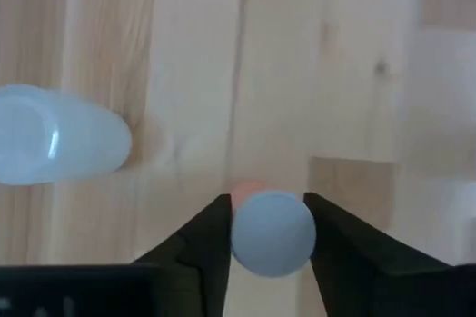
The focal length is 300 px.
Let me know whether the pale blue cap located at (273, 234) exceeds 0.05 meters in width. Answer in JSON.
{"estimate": false}
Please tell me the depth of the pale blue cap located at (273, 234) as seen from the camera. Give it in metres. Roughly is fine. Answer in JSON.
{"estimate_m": 0.09}
